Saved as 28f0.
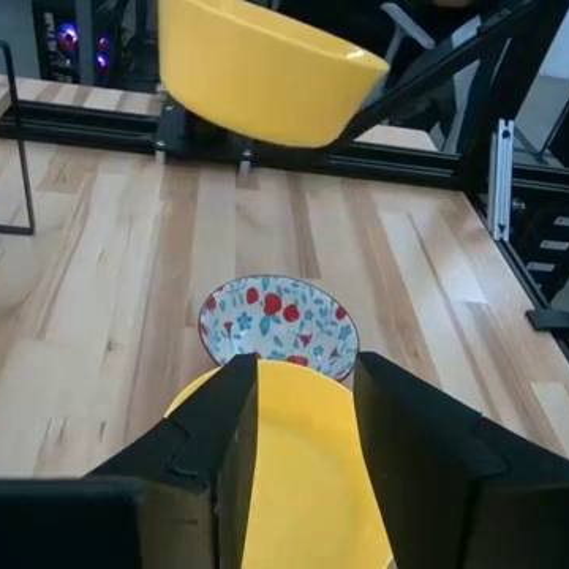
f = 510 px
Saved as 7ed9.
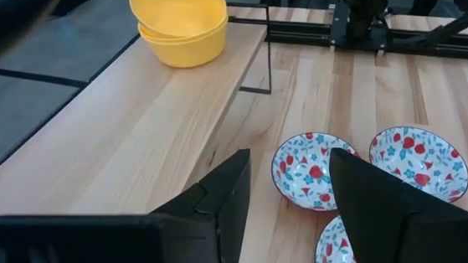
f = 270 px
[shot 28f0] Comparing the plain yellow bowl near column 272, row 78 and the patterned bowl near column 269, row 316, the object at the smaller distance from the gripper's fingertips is the plain yellow bowl.
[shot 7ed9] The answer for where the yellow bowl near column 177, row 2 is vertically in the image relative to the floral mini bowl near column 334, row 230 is up.
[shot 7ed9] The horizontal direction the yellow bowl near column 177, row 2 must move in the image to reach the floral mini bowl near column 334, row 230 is right.
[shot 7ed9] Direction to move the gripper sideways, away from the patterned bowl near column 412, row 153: left.
